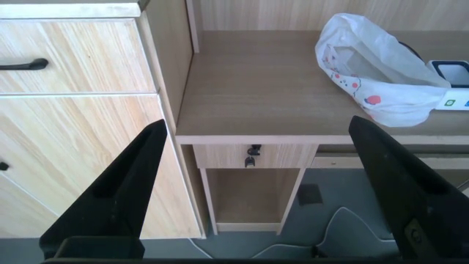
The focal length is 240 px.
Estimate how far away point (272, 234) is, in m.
1.02
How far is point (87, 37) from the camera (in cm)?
33.1
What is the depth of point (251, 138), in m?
0.50
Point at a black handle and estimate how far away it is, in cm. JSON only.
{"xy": [39, 63], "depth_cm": 35.0}
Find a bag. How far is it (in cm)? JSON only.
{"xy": [368, 63], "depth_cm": 62.9}
